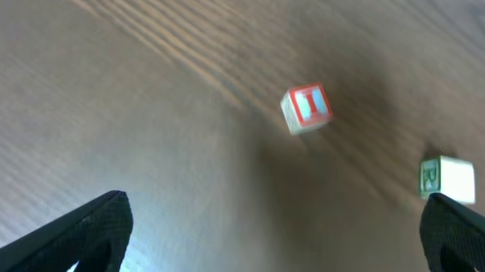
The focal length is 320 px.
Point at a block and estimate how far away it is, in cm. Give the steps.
Location: (304, 105)
Opposite edges: (298, 87), (313, 129)
Size in the image = sqrt((313 - 298)^2 + (129 - 87)^2) = 45 px
True size ≈ 3.6 cm
Depth = focal length * true size / size in the image = 320 * 3.6 / 45 = 25.6 cm
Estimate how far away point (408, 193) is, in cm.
27.7
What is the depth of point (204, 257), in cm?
23.0
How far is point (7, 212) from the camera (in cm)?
21.4
